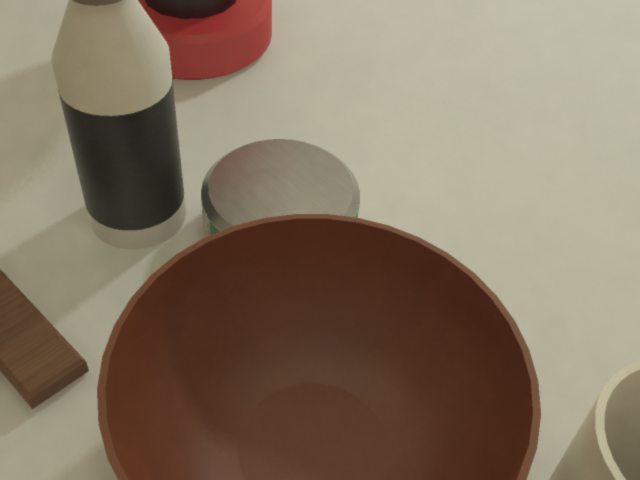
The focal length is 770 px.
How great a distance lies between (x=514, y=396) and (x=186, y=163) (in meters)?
0.251

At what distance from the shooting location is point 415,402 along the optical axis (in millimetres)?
353

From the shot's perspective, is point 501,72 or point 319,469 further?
point 501,72

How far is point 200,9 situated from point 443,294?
277 millimetres

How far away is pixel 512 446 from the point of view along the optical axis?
29.7 cm

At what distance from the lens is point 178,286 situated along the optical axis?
337 millimetres

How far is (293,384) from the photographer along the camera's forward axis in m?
0.364

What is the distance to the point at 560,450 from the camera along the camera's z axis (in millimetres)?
352

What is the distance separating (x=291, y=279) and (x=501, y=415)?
0.115m

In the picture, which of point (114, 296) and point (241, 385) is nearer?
point (241, 385)

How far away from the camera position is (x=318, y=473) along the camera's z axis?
334mm

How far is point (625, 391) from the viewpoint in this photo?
11.18 inches

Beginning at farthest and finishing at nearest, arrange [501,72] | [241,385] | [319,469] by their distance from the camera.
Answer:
[501,72], [241,385], [319,469]

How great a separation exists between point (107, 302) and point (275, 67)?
227 mm

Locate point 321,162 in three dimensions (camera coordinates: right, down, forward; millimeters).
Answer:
(1, -43, 425)

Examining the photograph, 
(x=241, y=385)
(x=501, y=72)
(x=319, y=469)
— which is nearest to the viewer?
(x=319, y=469)

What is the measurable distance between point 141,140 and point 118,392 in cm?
12.7

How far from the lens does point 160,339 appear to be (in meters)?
0.334

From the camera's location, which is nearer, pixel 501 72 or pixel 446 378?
pixel 446 378

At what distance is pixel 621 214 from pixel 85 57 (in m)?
0.314

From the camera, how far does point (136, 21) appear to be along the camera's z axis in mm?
341

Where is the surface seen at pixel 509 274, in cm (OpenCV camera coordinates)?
(10.4, 1.9, 42.3)

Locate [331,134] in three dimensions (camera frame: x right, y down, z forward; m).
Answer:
(0.007, -0.068, 0.497)
